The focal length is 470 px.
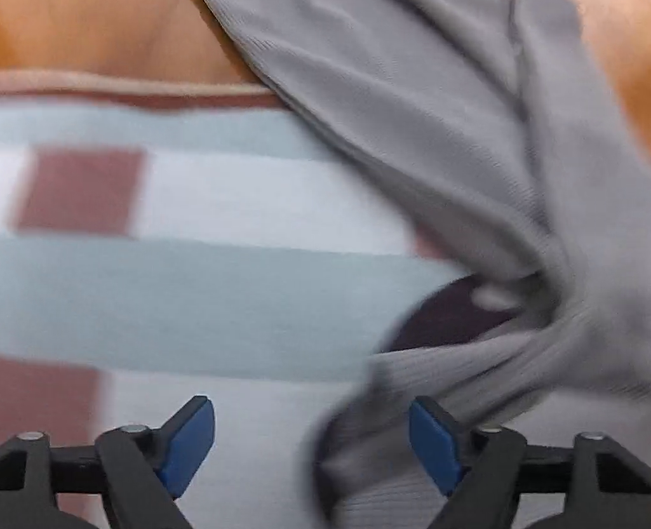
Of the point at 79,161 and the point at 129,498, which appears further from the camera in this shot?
the point at 79,161

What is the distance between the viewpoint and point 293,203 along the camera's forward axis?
0.856ft

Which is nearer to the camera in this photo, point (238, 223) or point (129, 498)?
point (129, 498)

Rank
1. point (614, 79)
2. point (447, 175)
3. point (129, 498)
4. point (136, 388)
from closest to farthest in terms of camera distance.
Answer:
point (129, 498) < point (136, 388) < point (447, 175) < point (614, 79)

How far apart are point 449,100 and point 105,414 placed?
29.3cm

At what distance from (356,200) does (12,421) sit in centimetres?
21.9

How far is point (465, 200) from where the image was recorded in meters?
0.264

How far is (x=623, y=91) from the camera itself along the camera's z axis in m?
0.432

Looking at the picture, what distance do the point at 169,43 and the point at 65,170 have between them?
13.3cm

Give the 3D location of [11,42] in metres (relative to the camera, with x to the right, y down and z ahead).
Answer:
(-0.249, -0.189, 0.291)

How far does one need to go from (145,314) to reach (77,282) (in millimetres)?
41

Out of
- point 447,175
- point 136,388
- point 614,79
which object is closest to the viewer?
point 136,388

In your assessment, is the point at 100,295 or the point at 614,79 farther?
the point at 614,79

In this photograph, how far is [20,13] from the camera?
0.310 meters

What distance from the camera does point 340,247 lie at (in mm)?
254

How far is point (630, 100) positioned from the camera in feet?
1.403

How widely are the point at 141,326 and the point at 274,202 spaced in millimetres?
99

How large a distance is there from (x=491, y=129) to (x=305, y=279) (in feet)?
0.571

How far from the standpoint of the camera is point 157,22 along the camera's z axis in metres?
0.321

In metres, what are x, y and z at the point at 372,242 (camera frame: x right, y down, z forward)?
(0.026, -0.012, 0.260)

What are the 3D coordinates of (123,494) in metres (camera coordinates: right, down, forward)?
(-0.035, 0.039, 0.069)

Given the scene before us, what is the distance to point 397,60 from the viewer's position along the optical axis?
33.8cm

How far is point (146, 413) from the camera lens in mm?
196
